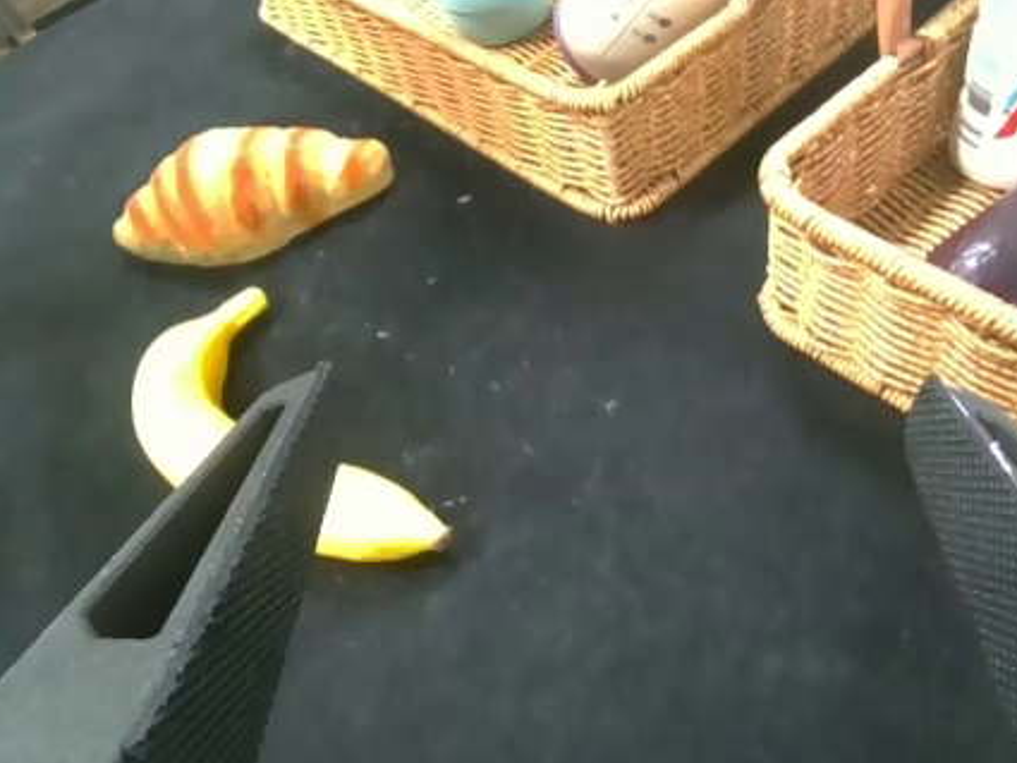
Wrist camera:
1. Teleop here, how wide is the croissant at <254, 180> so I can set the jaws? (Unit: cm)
about 6.8 cm
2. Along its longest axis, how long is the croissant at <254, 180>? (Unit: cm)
about 12.7 cm
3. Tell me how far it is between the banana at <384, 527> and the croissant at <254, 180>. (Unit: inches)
about 8.6 in
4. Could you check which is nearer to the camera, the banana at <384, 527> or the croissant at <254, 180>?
the banana
